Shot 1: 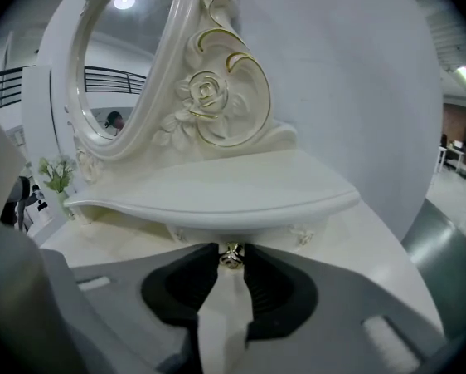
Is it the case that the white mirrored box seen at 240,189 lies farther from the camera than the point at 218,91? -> No
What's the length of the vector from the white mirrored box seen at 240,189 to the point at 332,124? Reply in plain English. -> The point at 332,124 lies at a distance from the white mirrored box seen at 240,189 of about 18.9 cm.
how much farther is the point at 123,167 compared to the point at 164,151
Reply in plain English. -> Depth-wise, the point at 123,167 exceeds the point at 164,151 by 3.9 cm.
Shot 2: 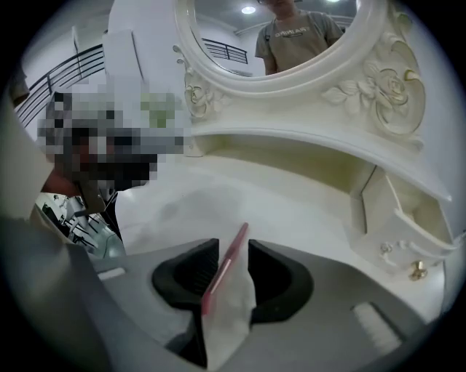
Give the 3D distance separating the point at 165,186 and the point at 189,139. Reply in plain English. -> The segment joining the point at 165,186 and the point at 189,139 has a length of 16.6 cm.
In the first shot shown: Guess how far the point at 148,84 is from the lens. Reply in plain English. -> The point at 148,84 appears at a camera distance of 14.5 cm.
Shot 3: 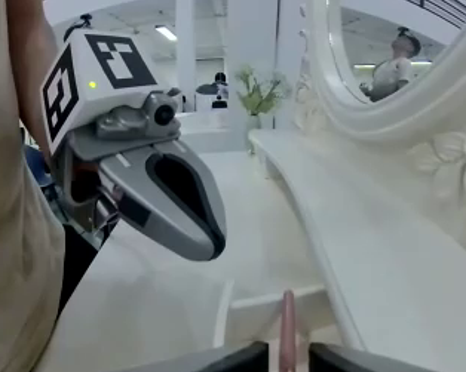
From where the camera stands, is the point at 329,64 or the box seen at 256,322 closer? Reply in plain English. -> Of the box seen at 256,322 and the point at 329,64, the one nearer the lens is the box seen at 256,322.
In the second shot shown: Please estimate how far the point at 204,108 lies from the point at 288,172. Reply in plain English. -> As the crow flies, the point at 204,108 to the point at 288,172 is 35.6 cm.
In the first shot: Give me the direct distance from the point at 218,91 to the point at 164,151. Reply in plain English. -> Taking depth into account, the point at 218,91 and the point at 164,151 are 14.9 cm apart.
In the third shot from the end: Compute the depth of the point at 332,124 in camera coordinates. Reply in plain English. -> From where the picture was taken, the point at 332,124 is about 15.3 cm away.
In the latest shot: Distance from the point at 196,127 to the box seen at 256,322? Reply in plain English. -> The segment joining the box seen at 256,322 and the point at 196,127 has a length of 141.5 cm.
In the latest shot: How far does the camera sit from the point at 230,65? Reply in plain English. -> From where the picture was taken, the point at 230,65 is about 117.5 cm away.
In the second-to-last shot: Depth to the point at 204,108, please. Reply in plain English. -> From the look of it, the point at 204,108 is 33.8 cm from the camera.
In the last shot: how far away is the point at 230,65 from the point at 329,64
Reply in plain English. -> The distance of the point at 329,64 from the point at 230,65 is about 87.6 cm.
